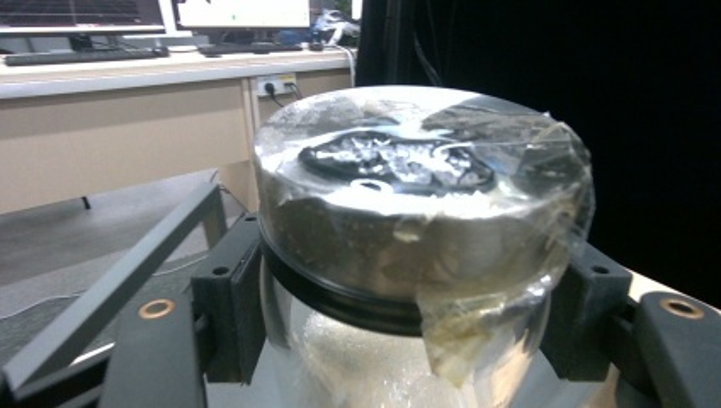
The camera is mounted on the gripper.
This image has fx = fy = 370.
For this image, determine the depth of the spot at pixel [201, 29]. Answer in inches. Roughly 69.4 inches.
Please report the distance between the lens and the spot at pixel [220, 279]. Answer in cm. It's roughly 7.0 centimeters from the lens.
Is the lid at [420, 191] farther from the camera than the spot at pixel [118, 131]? no
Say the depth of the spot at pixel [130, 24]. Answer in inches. Approximately 62.2 inches.
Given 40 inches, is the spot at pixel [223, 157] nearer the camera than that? no
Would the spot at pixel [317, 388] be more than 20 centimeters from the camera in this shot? no
